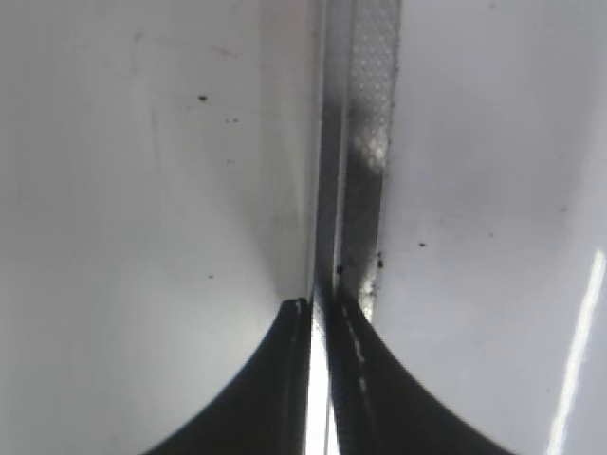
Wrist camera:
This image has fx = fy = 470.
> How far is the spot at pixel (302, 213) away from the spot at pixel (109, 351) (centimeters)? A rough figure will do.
About 7 centimeters.
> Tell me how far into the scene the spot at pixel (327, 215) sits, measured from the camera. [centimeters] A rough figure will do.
About 12 centimeters.
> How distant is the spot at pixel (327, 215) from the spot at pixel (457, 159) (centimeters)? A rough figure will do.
About 4 centimeters.
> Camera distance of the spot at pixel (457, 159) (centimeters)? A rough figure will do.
About 12 centimeters.
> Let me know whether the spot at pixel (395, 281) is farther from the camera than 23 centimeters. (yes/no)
No.
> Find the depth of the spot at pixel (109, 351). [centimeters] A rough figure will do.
About 14 centimeters.
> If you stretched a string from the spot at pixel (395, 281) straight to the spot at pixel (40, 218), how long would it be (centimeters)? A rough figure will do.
About 10 centimeters.
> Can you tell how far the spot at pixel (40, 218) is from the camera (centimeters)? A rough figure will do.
About 12 centimeters.
